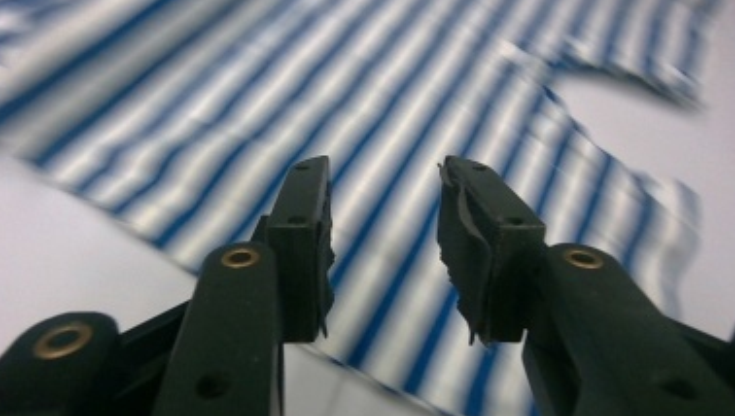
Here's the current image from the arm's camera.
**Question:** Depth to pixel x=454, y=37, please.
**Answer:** approximately 20.6 centimetres

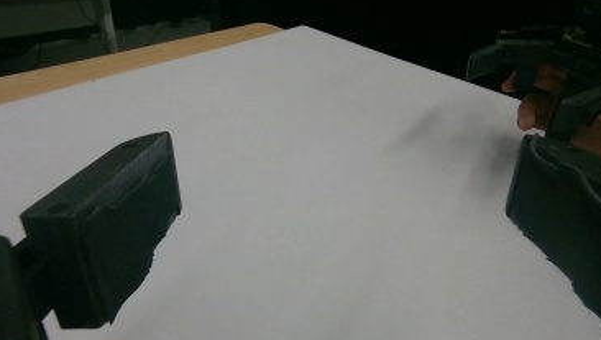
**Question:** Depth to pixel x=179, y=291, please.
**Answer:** approximately 20.8 centimetres

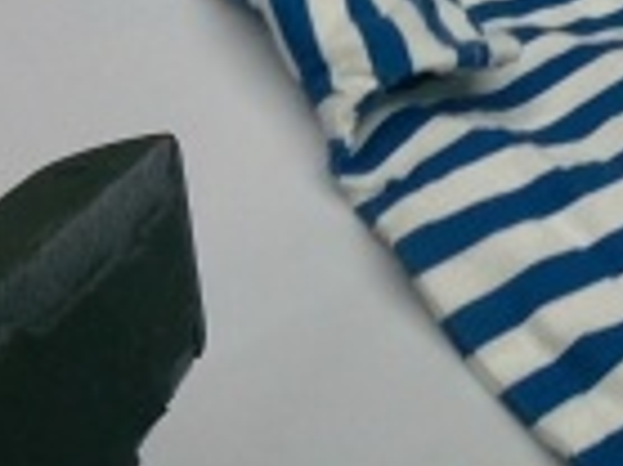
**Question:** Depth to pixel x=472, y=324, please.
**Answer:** approximately 18.8 centimetres

